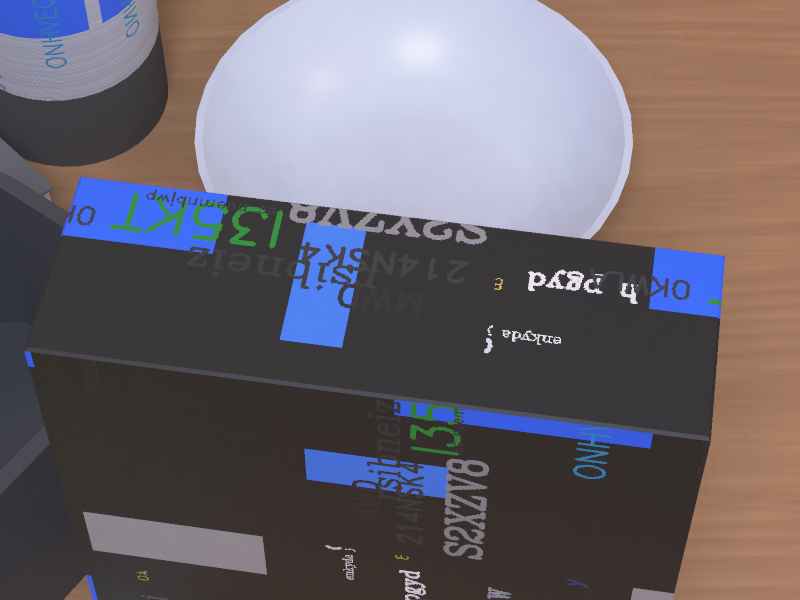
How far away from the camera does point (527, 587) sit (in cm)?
55.8

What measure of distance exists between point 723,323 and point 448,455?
272 mm

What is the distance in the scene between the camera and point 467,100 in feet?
2.660

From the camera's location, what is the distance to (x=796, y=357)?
745 millimetres

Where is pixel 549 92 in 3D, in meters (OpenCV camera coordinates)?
(0.060, -0.083, 0.797)

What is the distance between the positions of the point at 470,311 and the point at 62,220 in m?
0.216

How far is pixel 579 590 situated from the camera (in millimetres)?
555

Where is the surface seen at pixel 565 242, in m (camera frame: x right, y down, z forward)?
(0.043, -0.015, 0.516)

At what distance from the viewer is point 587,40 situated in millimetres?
786

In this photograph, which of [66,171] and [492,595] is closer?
[492,595]

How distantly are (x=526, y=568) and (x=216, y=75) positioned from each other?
29.7 cm

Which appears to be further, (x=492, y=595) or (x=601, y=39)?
(x=601, y=39)

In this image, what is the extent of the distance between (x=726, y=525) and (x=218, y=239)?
26.5 cm

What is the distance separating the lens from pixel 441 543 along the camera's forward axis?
0.545m

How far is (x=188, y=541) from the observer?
567 mm

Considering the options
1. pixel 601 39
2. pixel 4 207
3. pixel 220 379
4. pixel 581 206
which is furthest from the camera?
pixel 601 39

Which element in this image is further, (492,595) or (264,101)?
(264,101)

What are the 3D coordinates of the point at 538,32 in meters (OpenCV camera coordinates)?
(0.055, -0.107, 0.799)

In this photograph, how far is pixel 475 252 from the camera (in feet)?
1.688

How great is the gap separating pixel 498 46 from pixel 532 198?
0.226 ft

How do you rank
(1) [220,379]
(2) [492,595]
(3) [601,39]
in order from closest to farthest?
(1) [220,379]
(2) [492,595]
(3) [601,39]

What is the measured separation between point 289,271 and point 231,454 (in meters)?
0.052

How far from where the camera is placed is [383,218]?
521 mm
